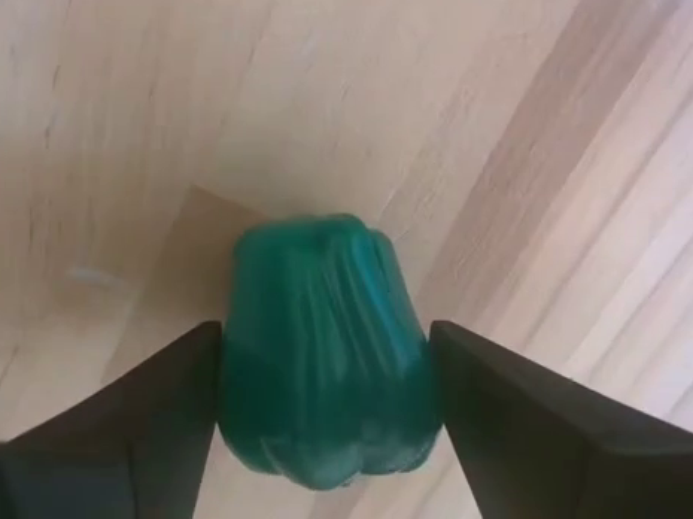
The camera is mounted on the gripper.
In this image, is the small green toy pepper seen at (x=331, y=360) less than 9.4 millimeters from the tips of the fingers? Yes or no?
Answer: No.
